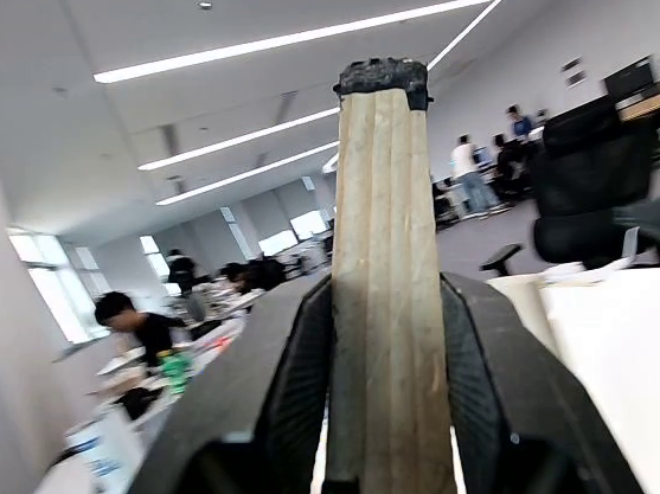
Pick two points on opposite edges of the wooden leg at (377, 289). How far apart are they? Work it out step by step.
Physical size ≈ 2.6 cm
Edge pixels: (333, 293), (439, 285)
Apparent size = √((439 - 333)² + (293 - 285)²) = 106 px
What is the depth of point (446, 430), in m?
0.076
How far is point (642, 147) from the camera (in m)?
1.283
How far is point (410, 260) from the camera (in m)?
0.092
